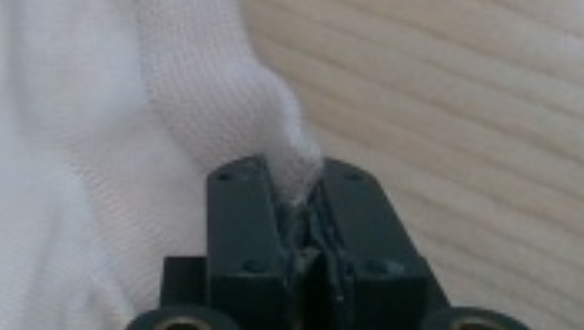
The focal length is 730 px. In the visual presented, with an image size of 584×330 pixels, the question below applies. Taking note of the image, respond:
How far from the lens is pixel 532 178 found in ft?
0.421

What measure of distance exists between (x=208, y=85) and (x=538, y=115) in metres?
0.064

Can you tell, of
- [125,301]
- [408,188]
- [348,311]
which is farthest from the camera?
[408,188]

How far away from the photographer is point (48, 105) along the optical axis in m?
0.116

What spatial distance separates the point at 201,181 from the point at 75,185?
0.020 m

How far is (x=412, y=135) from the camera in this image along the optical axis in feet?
0.438

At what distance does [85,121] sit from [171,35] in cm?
2.0

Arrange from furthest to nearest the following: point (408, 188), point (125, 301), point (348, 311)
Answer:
point (408, 188) > point (125, 301) > point (348, 311)

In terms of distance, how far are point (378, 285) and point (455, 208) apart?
0.055m

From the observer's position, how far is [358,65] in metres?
0.142

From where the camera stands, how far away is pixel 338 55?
0.471 feet

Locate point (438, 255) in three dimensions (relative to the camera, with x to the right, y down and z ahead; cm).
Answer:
(2.4, 1.5, 12.1)

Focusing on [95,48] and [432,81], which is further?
[432,81]

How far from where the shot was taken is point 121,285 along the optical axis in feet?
0.325

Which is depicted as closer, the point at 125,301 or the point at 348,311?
the point at 348,311

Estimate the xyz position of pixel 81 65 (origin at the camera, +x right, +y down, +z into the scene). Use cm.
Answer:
(-3.5, -1.6, 11.7)

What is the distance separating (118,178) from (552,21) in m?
0.091

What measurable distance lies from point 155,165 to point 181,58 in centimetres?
1.7

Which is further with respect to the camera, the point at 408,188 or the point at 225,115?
the point at 408,188

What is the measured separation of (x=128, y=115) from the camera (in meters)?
0.112

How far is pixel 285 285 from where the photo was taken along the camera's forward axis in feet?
0.250

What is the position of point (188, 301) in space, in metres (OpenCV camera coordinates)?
(-0.012, 0.016, 0.083)

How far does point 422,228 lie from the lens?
12.3 centimetres
